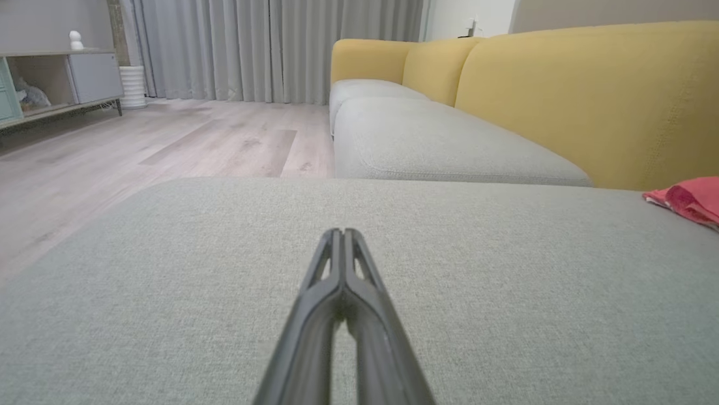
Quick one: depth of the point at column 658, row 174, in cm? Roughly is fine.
around 67 centimeters
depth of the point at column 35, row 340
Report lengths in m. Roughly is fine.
around 0.19 meters
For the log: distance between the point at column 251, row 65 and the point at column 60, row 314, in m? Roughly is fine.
around 3.61 meters
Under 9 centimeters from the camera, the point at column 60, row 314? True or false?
false
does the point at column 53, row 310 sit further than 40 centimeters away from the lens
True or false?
false
